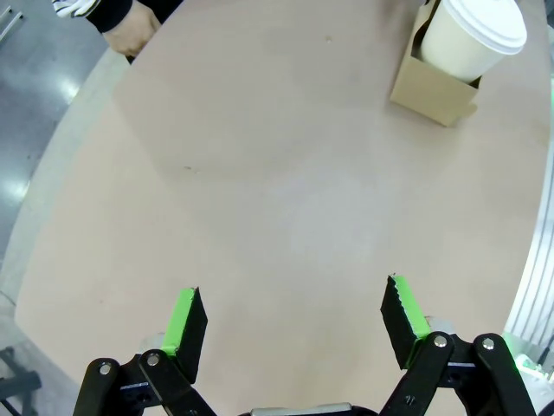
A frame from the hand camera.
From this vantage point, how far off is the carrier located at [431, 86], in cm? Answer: 29.1 cm
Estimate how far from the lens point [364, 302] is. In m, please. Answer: 0.318 m
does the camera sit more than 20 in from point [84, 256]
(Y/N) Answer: N
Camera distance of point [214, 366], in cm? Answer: 31.7 cm
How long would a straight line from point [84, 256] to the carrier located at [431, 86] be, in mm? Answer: 462 mm
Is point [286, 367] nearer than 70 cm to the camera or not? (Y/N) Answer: Y
